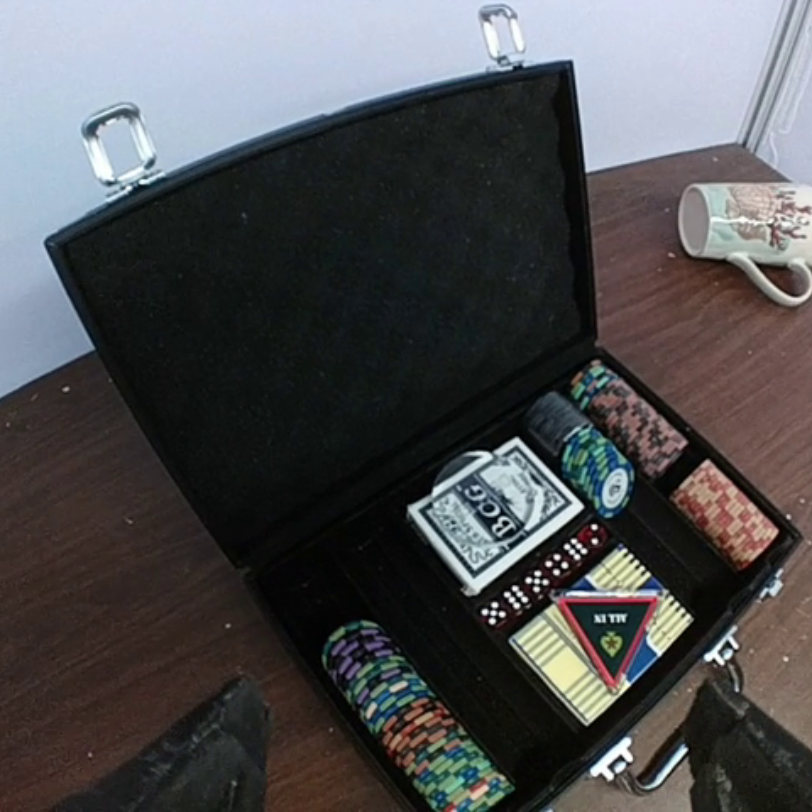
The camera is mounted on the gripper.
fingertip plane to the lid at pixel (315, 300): 0.213 m.
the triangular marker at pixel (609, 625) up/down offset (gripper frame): 0.140 m down.
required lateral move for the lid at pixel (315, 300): Left.
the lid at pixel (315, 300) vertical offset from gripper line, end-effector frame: 0.029 m up.
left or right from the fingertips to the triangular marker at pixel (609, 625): Right.
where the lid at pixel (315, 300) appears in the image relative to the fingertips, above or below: Above.
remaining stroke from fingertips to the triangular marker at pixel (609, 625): 0.164 m.
